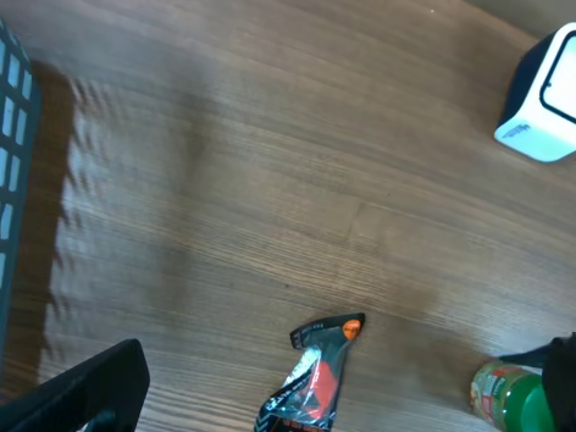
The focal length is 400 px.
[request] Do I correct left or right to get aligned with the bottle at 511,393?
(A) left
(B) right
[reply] B
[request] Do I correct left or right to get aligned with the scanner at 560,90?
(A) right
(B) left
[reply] A
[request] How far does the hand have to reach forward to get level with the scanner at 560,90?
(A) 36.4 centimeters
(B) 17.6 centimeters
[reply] A
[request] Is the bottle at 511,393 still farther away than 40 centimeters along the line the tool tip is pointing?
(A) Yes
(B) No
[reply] B
